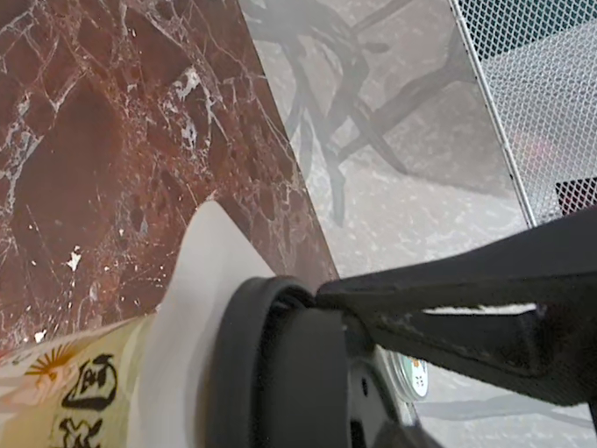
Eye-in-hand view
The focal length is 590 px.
- the spot at (503,285) camera range: 6.1 in
- depth reading for the spot at (439,425): 34.7 in
- depth reading for the spot at (11,296): 11.3 in
- depth of the spot at (44,219): 12.5 in
- direct distance the spot at (439,425)–the spot at (43,188): 26.9 in
- camera depth of the spot at (376,0): 27.7 in
- the spot at (317,27) distance to camera: 28.7 in
